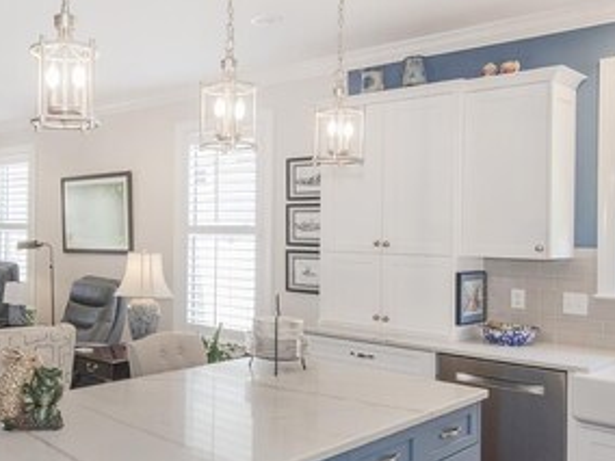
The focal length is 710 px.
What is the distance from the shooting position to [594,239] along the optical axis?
415 centimetres

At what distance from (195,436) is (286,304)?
10.9 ft

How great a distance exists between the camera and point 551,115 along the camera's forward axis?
3.93 metres

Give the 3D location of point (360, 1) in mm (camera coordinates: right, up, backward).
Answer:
(254, 1211, -3896)

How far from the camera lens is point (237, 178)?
221 inches

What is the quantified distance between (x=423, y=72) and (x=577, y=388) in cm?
202

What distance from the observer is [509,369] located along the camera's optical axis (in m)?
3.80

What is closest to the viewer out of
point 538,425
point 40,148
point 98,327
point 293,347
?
point 293,347

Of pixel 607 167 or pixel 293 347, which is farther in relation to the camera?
pixel 607 167

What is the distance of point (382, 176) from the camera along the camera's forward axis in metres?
4.42

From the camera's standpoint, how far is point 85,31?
4.19 m

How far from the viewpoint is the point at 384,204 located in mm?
4407

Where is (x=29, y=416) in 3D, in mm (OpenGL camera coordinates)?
(-793, -535, -1899)

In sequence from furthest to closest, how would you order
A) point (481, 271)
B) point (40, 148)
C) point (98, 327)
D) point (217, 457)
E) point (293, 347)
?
1. point (40, 148)
2. point (98, 327)
3. point (481, 271)
4. point (293, 347)
5. point (217, 457)

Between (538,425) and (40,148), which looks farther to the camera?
(40,148)

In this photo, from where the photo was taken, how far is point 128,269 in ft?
16.2

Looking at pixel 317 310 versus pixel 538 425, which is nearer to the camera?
pixel 538 425

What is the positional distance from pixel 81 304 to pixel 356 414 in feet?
14.2

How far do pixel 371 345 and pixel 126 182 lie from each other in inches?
122

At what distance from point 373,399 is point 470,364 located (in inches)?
56.0

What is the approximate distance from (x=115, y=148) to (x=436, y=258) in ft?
11.6

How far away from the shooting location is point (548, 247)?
156 inches

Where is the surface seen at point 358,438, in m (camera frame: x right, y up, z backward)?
(0.14, -0.61, -2.12)
